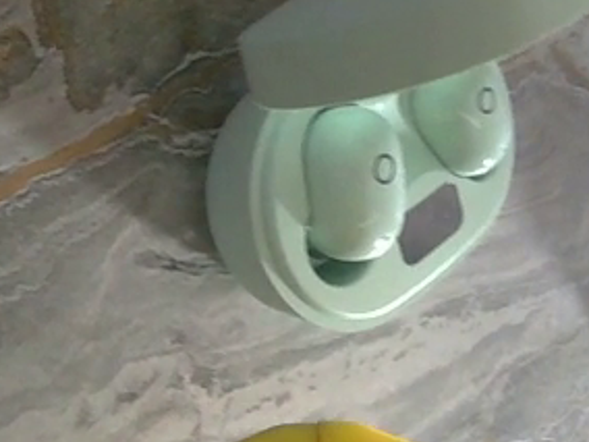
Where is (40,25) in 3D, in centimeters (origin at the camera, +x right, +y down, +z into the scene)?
(-3.3, -2.5, 10.3)

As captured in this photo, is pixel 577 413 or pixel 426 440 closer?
pixel 426 440

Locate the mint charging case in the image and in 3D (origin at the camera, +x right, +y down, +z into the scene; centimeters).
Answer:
(264, 235), at (-0.4, 0.2, 10.9)

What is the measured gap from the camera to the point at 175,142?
117 millimetres

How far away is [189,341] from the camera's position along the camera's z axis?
121 millimetres

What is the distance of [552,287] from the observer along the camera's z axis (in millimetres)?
182

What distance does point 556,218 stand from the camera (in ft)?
0.60

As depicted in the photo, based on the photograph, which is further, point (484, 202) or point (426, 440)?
point (426, 440)

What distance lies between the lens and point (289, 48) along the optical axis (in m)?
0.09

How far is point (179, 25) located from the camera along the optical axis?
0.381 feet

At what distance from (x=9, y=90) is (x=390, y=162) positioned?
50 millimetres

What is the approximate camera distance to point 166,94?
116mm

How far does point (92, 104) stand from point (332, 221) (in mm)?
36

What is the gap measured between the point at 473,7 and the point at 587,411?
0.14 metres

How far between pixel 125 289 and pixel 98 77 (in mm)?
29

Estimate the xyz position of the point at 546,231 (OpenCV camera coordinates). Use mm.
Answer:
(56, 2, 180)

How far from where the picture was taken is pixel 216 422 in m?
0.12

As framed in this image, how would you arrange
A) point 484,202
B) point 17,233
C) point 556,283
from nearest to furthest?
point 17,233
point 484,202
point 556,283
